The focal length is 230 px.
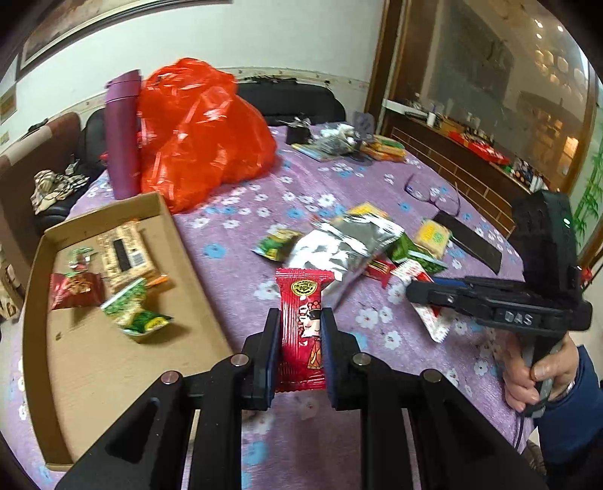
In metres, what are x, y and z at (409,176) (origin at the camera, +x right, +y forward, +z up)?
(0.265, 0.502, 0.187)

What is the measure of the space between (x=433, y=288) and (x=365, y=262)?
8.9 centimetres

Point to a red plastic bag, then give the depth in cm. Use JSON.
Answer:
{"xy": [204, 132], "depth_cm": 27.9}

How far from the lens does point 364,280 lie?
0.254 m

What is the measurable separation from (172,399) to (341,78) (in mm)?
2137

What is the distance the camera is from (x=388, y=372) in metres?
0.069

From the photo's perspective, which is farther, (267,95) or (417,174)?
(267,95)

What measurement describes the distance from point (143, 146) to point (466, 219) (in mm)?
674

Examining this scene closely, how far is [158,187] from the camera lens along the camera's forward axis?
28.1cm

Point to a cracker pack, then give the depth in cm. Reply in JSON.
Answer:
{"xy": [124, 256], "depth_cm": 19.9}

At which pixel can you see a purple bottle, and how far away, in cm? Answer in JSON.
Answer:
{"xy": [121, 136], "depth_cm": 25.5}

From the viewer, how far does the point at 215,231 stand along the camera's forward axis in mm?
285

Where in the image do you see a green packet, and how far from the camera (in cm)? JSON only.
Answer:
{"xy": [138, 313], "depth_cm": 15.0}

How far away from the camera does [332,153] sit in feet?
1.713

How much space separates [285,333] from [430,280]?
14.4cm

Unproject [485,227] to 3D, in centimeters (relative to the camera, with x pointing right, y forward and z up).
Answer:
(41.1, 39.0, 5.8)

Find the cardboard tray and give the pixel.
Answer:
(94, 358)

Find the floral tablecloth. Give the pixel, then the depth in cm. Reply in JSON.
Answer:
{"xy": [264, 189], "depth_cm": 36.9}

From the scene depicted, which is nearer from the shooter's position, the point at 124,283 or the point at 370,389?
the point at 370,389

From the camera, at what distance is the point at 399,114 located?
48.54 inches

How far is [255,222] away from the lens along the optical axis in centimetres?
30.8

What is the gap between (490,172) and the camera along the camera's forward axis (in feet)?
2.382

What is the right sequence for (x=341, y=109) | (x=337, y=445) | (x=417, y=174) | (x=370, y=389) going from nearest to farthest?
1. (x=370, y=389)
2. (x=337, y=445)
3. (x=417, y=174)
4. (x=341, y=109)
